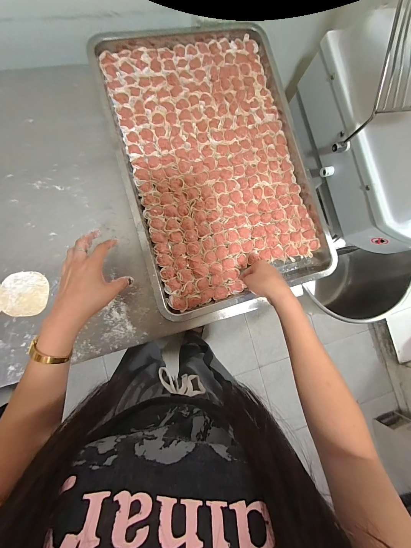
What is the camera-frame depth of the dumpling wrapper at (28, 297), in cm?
42.7
